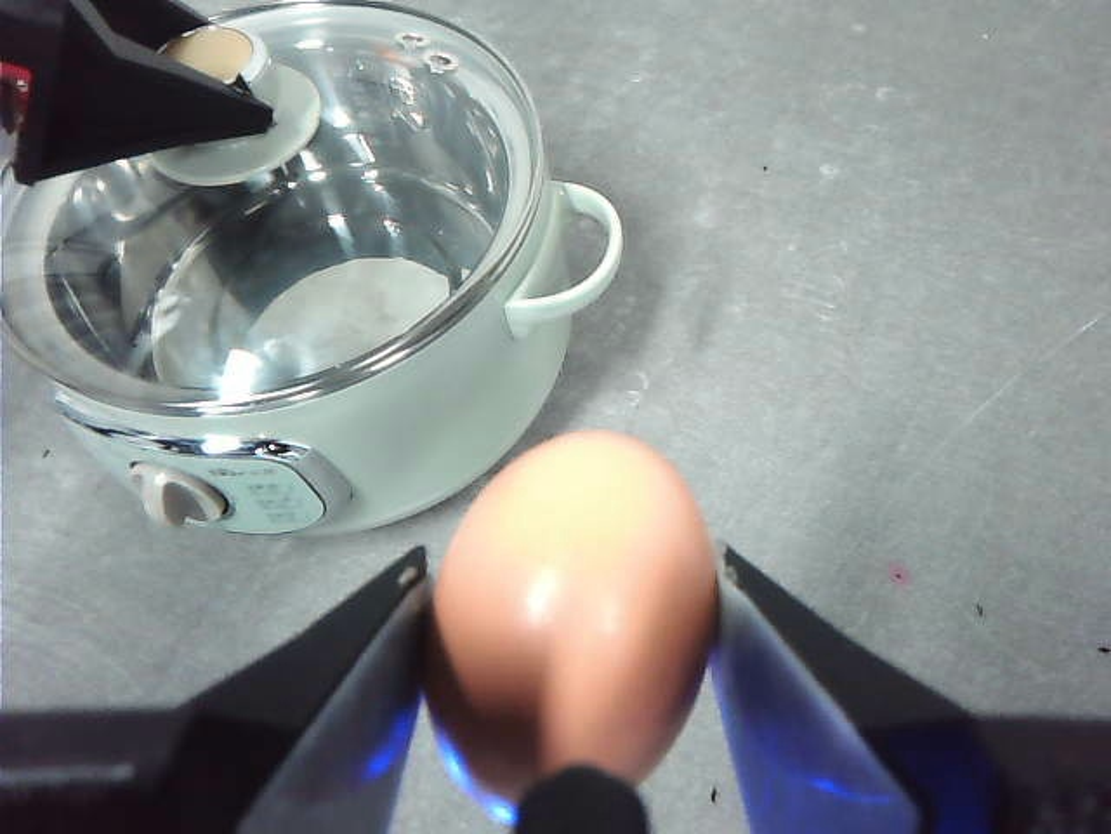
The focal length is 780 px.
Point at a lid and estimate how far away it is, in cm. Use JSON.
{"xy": [367, 193], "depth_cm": 44.3}
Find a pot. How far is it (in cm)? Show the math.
Location: (401, 419)
Edges: (103, 461), (527, 91)
Span in the image = √((527 - 103)² + (461 - 91)²) = 563 px
True span ≈ 24.1 cm
Distance = focal length × true span / span in the image = 780 × 24.1 / 563 = 33.4 cm
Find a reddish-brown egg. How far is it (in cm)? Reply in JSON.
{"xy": [573, 593], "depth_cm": 9.9}
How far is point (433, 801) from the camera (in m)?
0.337
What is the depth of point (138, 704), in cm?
36.5
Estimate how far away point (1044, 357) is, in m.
0.432
